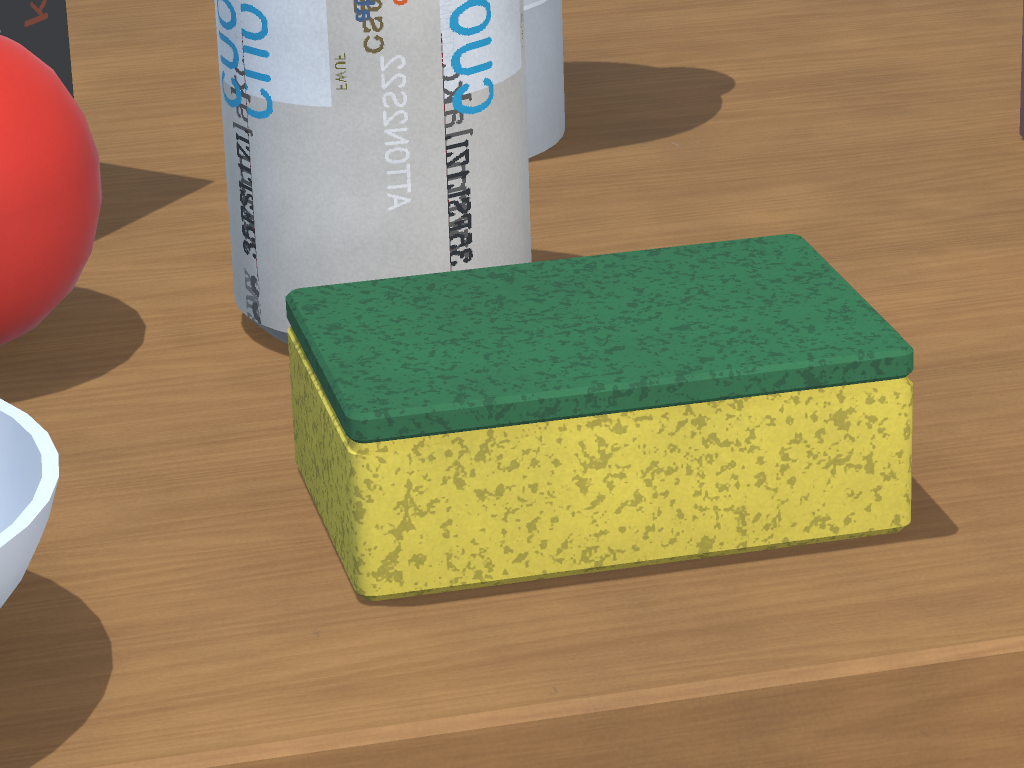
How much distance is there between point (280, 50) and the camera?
70.3 cm

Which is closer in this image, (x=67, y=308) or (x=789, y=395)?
(x=789, y=395)

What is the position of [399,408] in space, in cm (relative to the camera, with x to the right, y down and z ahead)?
(-2.1, 0.4, 59.9)

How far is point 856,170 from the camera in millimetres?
842

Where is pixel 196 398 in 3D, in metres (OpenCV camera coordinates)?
(-0.068, 0.003, 0.710)

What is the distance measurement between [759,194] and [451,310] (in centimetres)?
19.8

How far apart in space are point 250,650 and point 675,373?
0.09 meters

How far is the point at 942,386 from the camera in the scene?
0.70 meters

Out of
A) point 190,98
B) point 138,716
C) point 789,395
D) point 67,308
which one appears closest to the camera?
point 138,716

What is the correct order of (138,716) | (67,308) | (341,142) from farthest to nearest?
(67,308) > (341,142) > (138,716)

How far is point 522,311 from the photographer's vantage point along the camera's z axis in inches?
25.36

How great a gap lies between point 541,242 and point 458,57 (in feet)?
0.33

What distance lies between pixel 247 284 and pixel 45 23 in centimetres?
11.4

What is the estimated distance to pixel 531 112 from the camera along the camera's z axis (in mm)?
856

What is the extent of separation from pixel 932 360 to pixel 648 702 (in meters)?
0.17

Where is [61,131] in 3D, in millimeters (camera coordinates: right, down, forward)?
(-98, -55, 713)

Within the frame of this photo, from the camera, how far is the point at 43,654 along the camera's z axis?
597mm

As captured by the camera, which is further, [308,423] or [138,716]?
[308,423]

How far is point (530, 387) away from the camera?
1.991 feet

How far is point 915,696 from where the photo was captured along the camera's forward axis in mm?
588

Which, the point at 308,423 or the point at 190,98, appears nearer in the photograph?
the point at 308,423

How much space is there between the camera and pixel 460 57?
2.313ft

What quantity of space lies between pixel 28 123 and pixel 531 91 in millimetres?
186
